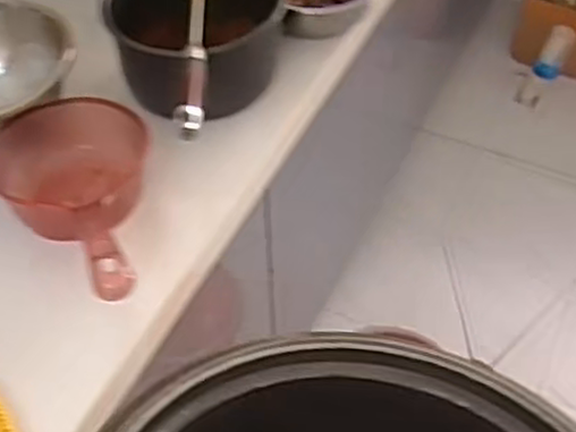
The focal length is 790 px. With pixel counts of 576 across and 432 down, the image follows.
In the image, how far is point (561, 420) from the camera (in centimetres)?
43.1

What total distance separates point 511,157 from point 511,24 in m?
0.467

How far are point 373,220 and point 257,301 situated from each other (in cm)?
42.5

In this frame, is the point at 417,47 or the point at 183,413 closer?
the point at 183,413

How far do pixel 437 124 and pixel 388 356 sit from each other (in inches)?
65.45

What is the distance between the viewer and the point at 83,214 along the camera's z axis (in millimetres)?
720

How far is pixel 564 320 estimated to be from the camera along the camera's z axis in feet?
5.585

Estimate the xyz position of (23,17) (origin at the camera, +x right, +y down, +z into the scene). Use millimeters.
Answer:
(-298, -223, 871)

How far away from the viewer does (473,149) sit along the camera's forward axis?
202.8cm

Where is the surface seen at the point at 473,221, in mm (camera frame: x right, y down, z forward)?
(428, 13, 1881)

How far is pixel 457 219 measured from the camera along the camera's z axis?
188.1cm

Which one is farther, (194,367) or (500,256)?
(500,256)

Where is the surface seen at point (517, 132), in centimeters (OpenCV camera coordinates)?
(58.2, -21.4, 207.1)

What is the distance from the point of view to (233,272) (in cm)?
146.0

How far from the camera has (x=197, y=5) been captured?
86.8cm

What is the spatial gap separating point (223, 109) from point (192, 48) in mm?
125

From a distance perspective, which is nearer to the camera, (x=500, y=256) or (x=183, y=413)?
(x=183, y=413)

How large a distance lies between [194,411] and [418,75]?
1666mm

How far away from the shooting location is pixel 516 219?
189.3 centimetres

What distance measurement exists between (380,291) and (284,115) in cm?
88.2

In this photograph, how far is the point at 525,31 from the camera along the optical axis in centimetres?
215.9
